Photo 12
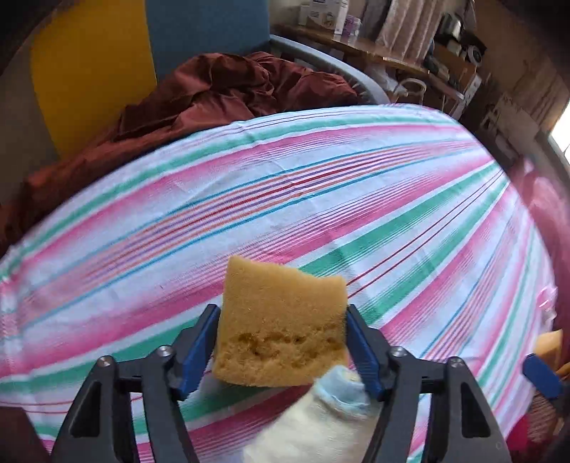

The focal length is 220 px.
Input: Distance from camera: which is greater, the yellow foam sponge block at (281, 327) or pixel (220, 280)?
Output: Pixel (220, 280) is further away.
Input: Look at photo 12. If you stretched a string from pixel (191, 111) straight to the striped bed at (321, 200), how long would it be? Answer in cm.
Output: About 20.0 cm, straight-line.
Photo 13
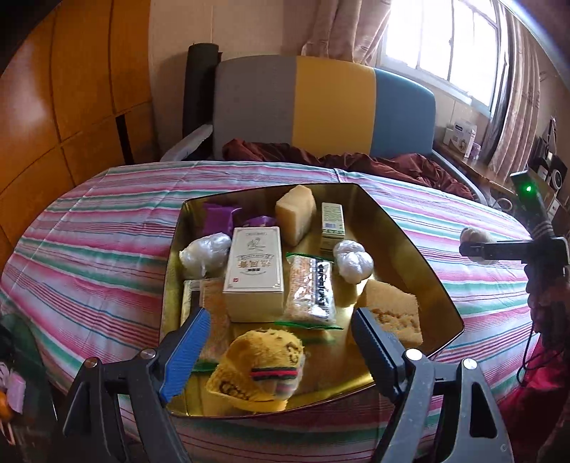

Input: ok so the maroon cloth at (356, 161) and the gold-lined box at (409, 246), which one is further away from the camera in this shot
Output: the maroon cloth
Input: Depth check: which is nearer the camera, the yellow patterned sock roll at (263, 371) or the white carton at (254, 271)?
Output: The yellow patterned sock roll, by the look of it.
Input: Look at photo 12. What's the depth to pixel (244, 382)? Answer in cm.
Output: That's 8.8 cm.
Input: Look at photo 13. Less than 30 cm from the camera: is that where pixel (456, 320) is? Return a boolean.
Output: True
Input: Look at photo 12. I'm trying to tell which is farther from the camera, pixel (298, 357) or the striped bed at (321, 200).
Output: The striped bed at (321, 200), by depth.
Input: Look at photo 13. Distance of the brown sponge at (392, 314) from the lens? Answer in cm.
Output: Roughly 17.9 cm from the viewpoint.
